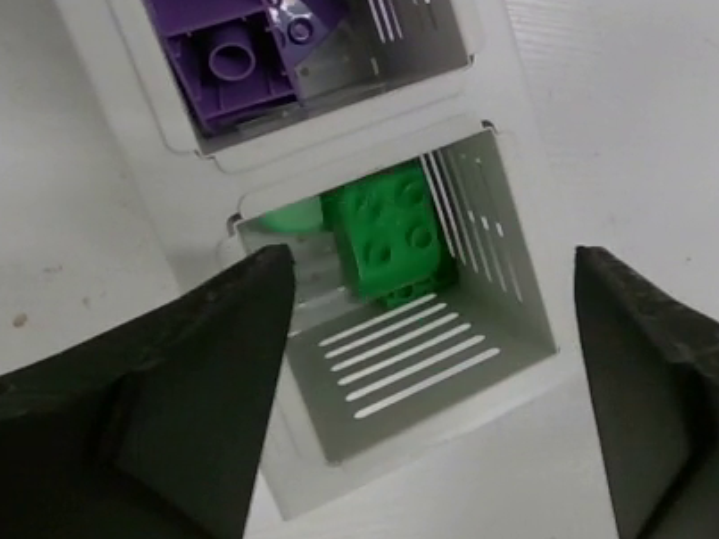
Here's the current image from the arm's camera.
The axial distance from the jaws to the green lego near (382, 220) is 2.9 in.
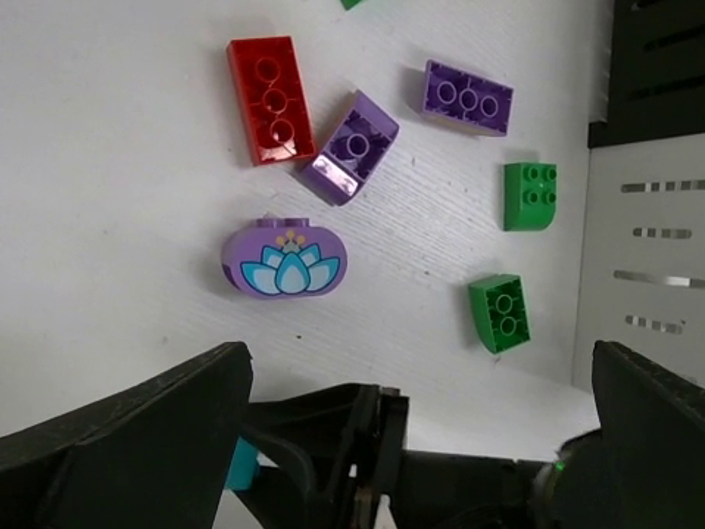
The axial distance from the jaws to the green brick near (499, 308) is 6.2 in.
